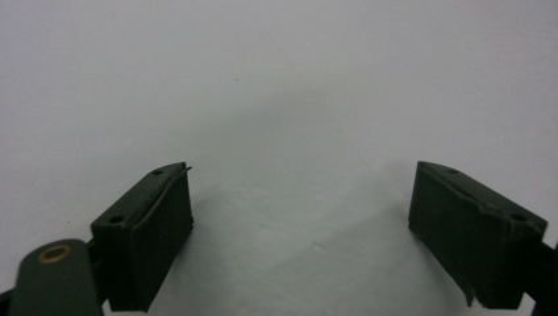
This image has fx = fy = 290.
Along the camera's viewing axis, the surface at (340, 19) is 16.1 centimeters out.
From the lens, the surface at (128, 100) is about 12.9 centimeters away.
The depth at the surface at (11, 227) is 10.1 centimeters.
Looking through the camera, the surface at (378, 170) is about 11.4 centimeters away.
The Euclidean distance from the surface at (378, 170) to the surface at (327, 157) measures 2.1 centimeters.
The surface at (46, 211) lies at roughly 10.4 centimeters from the camera.
